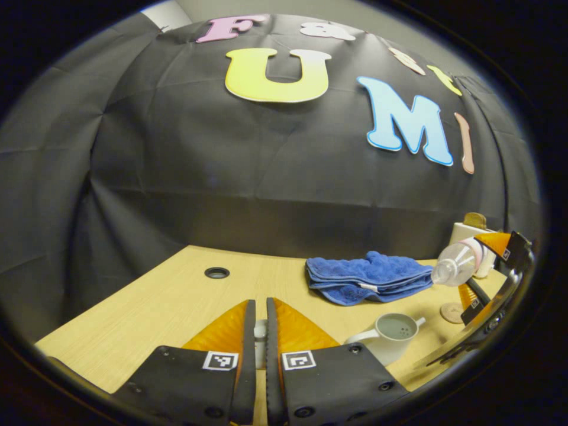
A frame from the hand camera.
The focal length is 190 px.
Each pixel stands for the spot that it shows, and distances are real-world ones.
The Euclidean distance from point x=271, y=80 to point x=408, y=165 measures 0.495 meters.
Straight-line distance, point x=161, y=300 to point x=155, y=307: 0.023 meters.
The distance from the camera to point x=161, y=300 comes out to 0.237 meters.
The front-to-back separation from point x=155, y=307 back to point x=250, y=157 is 0.258 meters.
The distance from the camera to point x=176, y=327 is 0.186 meters.
